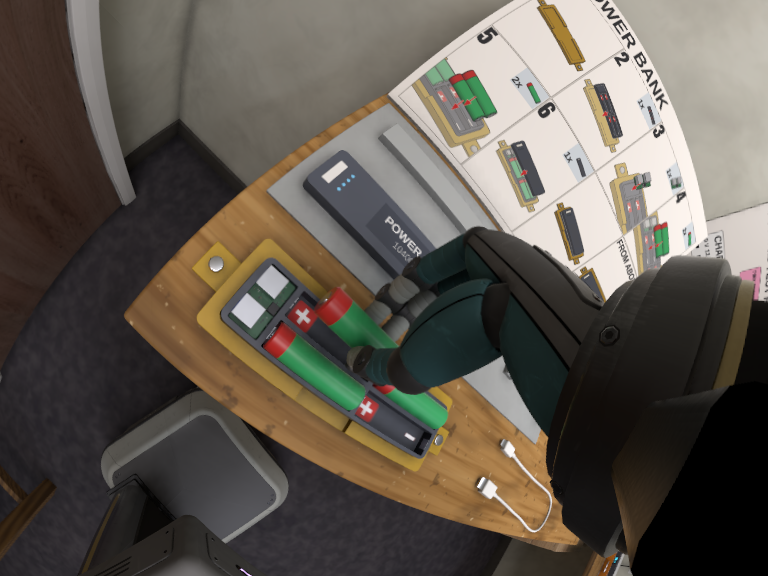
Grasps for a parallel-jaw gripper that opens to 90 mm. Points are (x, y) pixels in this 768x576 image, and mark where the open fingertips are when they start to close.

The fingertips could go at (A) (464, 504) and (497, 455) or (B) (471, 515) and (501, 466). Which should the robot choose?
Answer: B

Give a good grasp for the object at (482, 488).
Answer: [[477, 508], [499, 475]]

